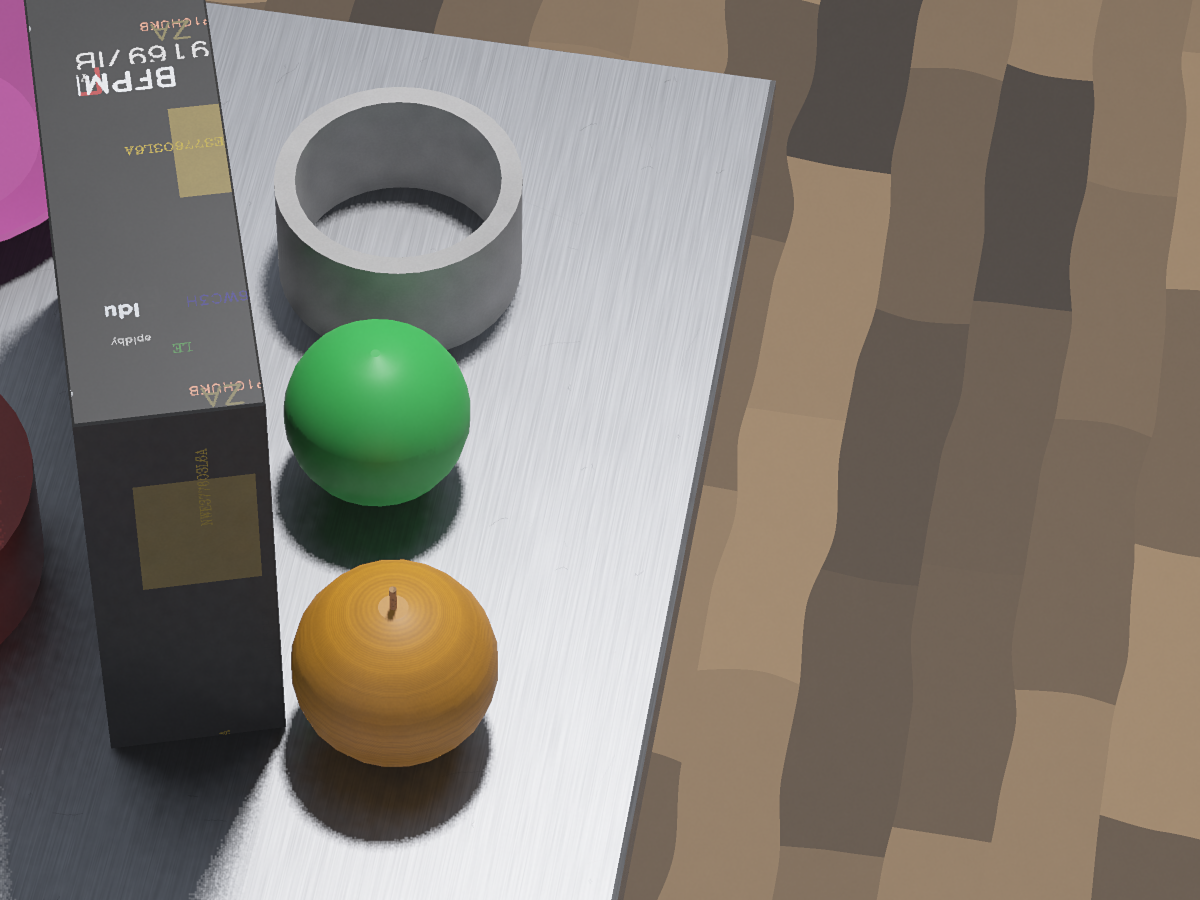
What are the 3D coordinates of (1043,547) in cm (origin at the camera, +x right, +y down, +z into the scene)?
(23.7, 5.2, 231.8)

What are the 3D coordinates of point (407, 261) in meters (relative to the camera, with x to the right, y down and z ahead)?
(-0.070, -0.068, 1.569)

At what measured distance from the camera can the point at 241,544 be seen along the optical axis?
1414mm

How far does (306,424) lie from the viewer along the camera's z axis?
1.522m

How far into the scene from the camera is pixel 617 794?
4.879ft

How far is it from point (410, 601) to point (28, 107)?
323 millimetres

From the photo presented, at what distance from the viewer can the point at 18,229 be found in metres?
1.608

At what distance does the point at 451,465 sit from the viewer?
153.8 centimetres

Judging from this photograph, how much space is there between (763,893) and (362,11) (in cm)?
64.4

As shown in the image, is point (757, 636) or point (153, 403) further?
point (757, 636)

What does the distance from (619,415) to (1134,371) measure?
33.69 inches

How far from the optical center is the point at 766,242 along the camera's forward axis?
2.446 meters

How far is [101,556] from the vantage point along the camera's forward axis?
1.407 meters

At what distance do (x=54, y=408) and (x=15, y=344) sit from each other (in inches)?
1.35

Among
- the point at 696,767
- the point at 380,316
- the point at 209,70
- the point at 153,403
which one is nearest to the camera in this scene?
the point at 153,403

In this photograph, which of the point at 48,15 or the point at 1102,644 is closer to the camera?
the point at 48,15

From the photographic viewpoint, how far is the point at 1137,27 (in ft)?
8.380

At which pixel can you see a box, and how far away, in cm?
(159, 367), 136.6 cm
